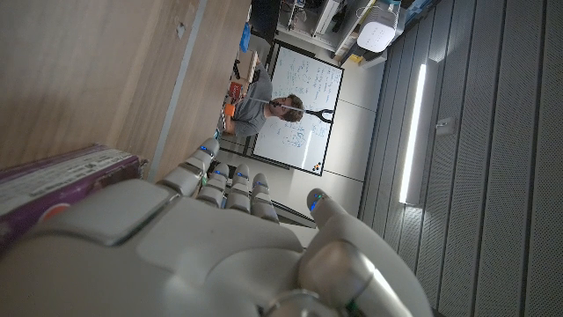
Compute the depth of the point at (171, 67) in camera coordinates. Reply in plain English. 0.22 m.
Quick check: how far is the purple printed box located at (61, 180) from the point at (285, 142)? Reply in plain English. Estimated: 2.01 m.
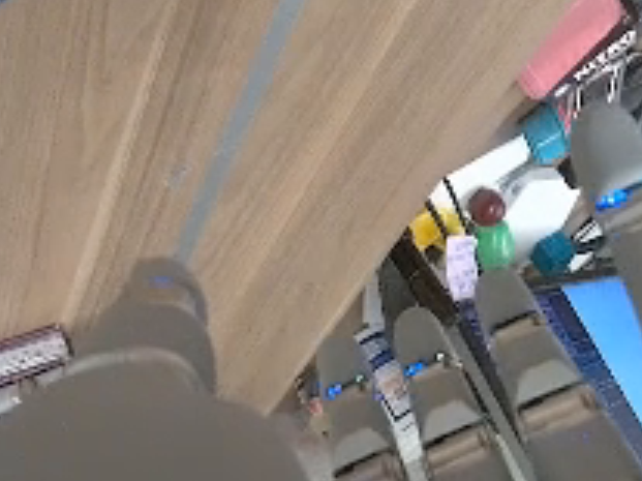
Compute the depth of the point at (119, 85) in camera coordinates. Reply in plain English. 0.42 m.
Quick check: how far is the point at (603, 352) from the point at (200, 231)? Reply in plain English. Estimated: 0.75 m.
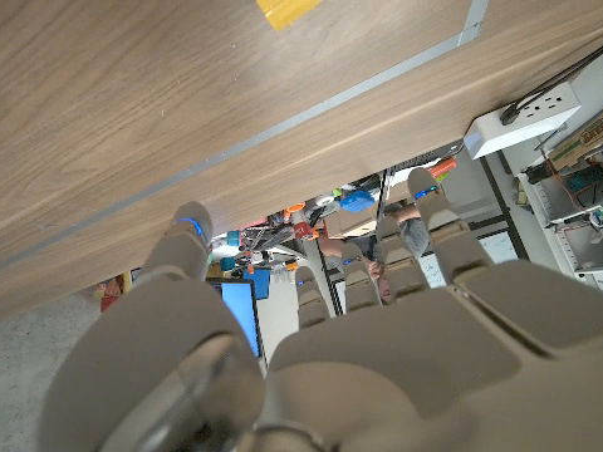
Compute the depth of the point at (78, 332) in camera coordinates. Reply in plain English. 0.98 m.
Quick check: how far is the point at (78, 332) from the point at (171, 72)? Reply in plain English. Estimated: 1.13 m.
